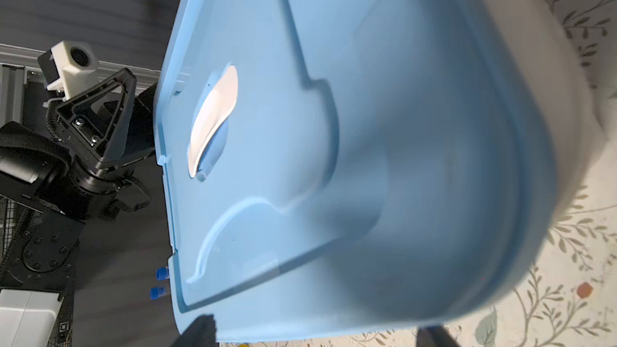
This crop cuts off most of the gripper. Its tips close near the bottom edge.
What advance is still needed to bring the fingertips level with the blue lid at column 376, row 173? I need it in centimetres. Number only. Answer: 1.2
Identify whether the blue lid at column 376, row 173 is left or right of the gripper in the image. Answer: right
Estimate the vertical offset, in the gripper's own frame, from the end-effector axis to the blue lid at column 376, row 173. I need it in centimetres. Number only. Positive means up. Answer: 4.5
